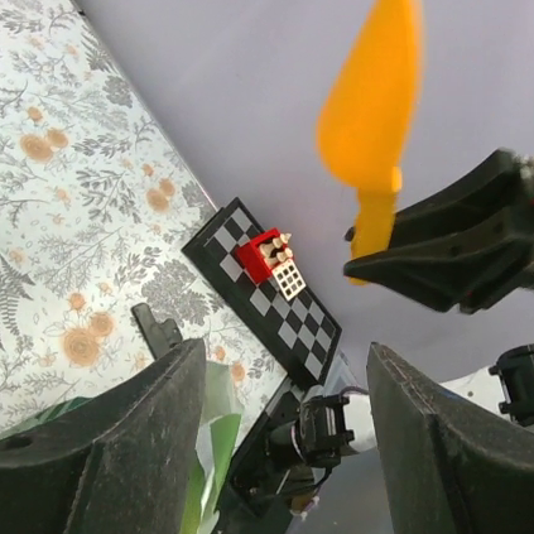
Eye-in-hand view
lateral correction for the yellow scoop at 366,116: right
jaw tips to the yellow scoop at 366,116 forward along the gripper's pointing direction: 126 mm
